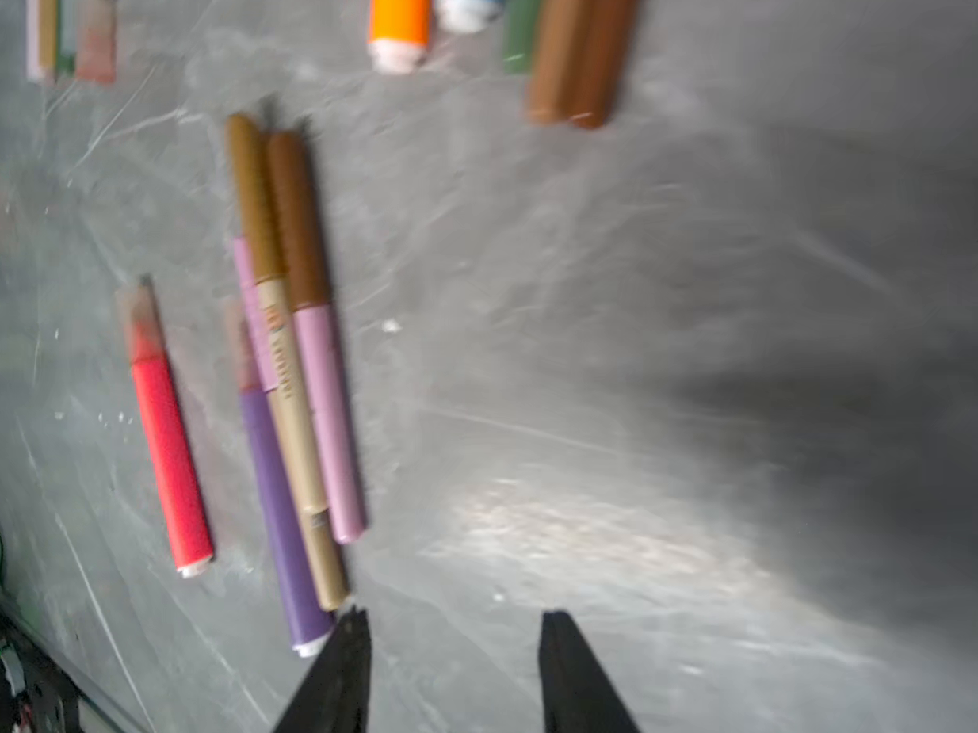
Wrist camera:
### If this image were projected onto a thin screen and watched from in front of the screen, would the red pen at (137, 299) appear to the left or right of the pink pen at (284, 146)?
left

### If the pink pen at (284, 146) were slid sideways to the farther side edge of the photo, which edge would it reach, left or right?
right

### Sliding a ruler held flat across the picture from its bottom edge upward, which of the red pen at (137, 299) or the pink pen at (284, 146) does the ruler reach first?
the red pen

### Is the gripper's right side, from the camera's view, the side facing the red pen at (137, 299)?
no

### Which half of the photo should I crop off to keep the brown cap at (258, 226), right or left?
right

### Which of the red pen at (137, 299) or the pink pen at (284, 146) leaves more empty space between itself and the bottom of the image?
the pink pen

